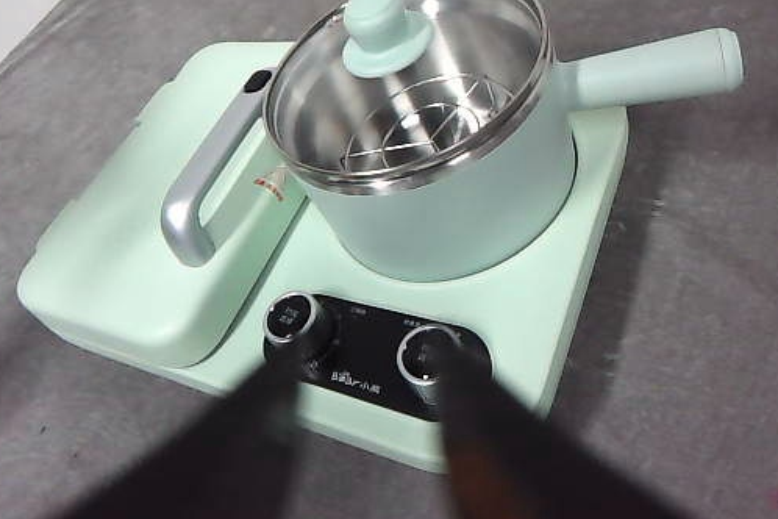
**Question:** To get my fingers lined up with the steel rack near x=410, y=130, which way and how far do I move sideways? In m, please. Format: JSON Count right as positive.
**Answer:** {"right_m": 0.024}

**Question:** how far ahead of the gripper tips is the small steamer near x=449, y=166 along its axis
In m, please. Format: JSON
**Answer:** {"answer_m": 0.198}

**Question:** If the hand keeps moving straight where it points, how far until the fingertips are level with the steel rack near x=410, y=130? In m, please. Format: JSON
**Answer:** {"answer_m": 0.247}

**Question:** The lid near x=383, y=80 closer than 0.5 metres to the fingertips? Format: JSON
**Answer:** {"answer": true}

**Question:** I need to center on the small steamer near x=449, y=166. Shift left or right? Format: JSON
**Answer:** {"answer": "right"}

